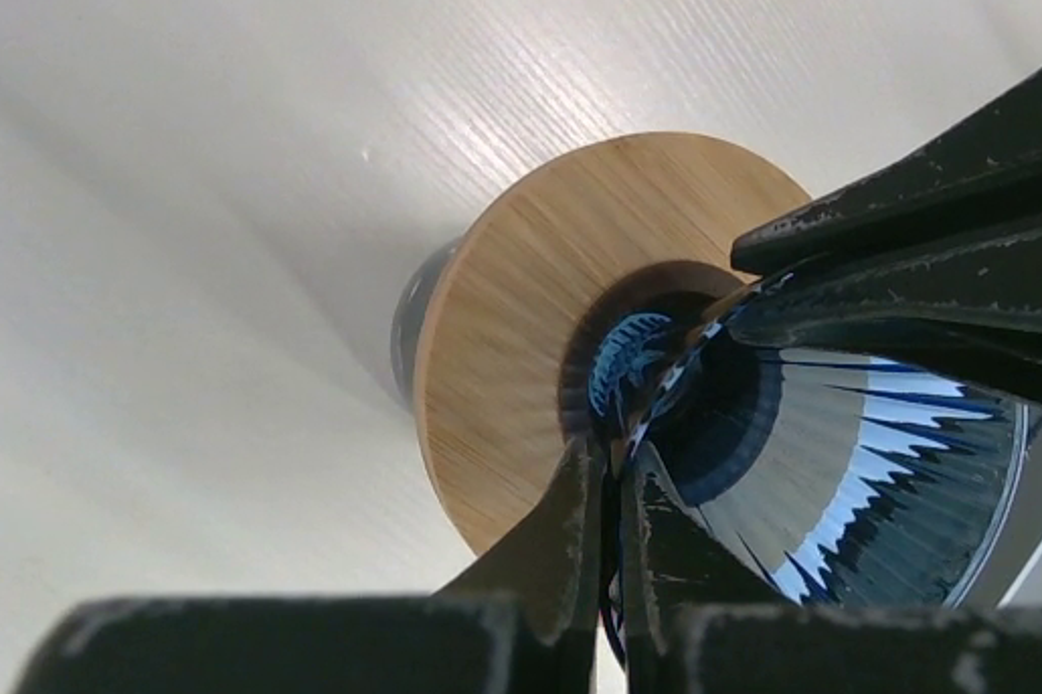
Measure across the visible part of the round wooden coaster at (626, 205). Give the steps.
Real span ≈ 9.6 cm
Edge pixels: (424, 452), (706, 138)
Span in the image = sqrt((706 - 424)^2 + (452 - 138)^2) = 422 px
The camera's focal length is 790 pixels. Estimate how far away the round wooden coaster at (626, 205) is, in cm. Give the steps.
Depth = focal length * real span / span in the image = 790 * 9.6 / 422 = 18.0 cm
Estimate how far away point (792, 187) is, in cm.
19.8
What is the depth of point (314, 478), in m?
0.292
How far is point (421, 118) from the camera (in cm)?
29.0
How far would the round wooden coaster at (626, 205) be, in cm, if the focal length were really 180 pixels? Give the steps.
Depth = focal length * real span / span in the image = 180 * 9.6 / 422 = 4.1 cm
